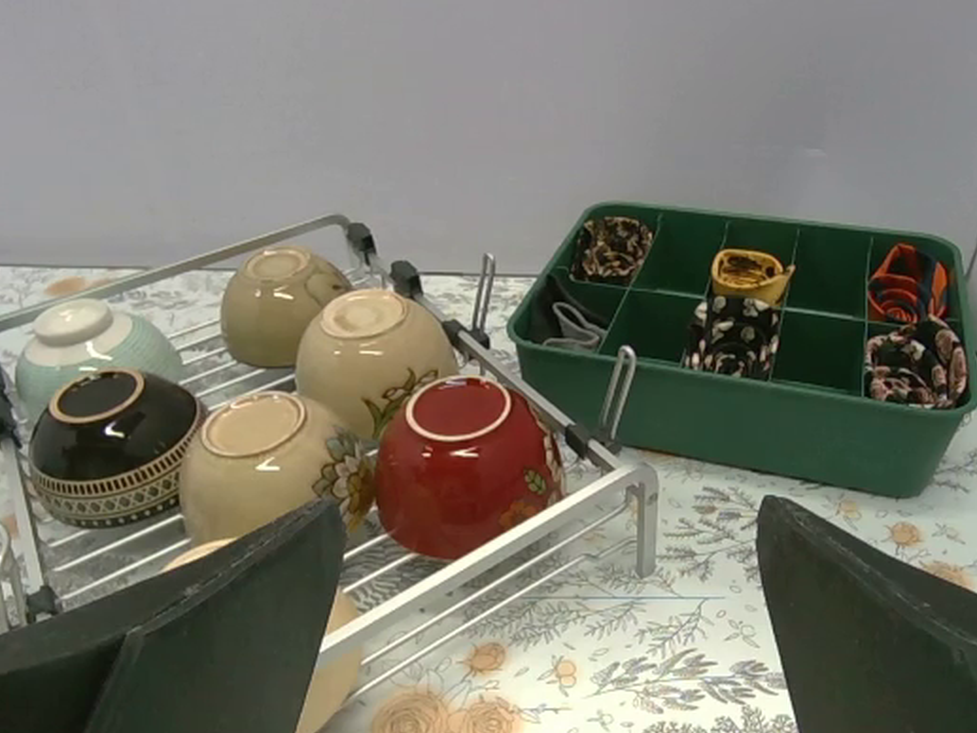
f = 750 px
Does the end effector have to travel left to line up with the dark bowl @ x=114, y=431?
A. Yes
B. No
A
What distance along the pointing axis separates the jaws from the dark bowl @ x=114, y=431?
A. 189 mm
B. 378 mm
A
